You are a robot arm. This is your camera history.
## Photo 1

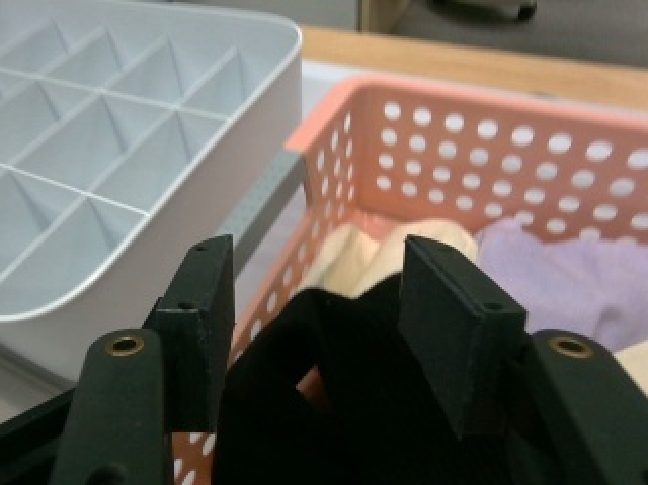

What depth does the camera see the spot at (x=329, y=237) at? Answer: 217 mm.
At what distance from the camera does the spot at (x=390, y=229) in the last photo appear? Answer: 261 mm.
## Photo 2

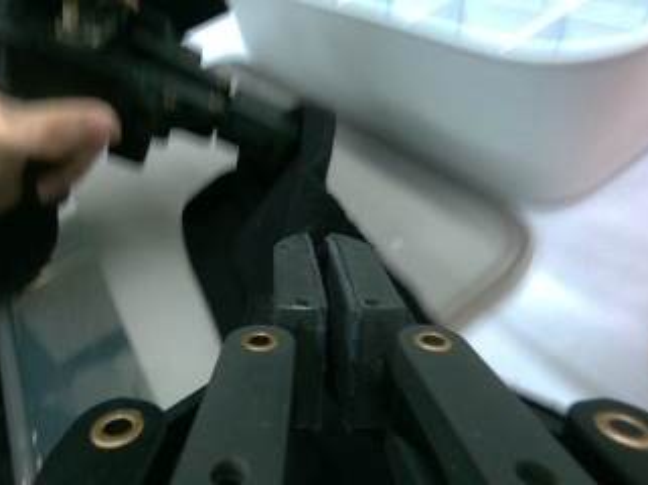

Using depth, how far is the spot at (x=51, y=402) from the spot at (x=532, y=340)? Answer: 202 mm.
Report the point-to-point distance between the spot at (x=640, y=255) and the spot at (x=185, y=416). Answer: 194 mm.
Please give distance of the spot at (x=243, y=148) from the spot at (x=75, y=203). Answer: 153 mm.
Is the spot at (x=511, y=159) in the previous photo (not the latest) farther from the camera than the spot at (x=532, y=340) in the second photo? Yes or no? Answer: Yes.
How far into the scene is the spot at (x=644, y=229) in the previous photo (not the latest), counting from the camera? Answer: 213 mm.
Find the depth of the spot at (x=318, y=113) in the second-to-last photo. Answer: 200 mm.
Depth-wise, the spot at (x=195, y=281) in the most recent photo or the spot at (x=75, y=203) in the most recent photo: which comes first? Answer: The spot at (x=195, y=281) in the most recent photo.
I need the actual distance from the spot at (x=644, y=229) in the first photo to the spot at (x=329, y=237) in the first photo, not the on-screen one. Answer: 142 mm.
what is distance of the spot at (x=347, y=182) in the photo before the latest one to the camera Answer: 238 mm.
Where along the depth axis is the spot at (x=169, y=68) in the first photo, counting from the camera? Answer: 322 mm.
